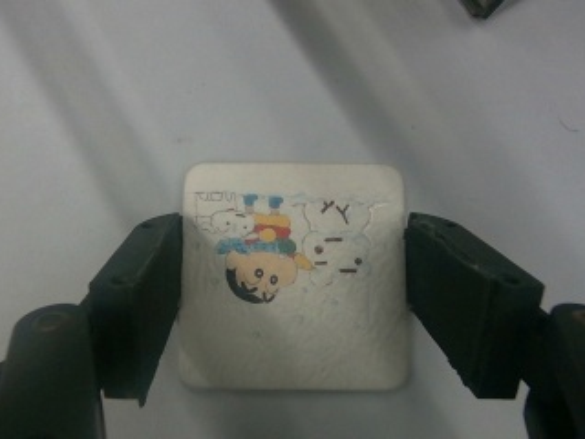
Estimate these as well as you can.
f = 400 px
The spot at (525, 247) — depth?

about 4.5 inches

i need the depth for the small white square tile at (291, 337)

about 3.4 inches

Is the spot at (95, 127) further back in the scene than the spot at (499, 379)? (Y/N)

Y

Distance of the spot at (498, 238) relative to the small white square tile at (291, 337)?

about 2.6 inches

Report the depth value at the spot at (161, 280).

about 2.9 inches

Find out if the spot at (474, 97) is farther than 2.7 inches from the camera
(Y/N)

Y

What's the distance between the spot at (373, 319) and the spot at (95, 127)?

about 3.5 inches

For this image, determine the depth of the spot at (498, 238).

about 4.5 inches

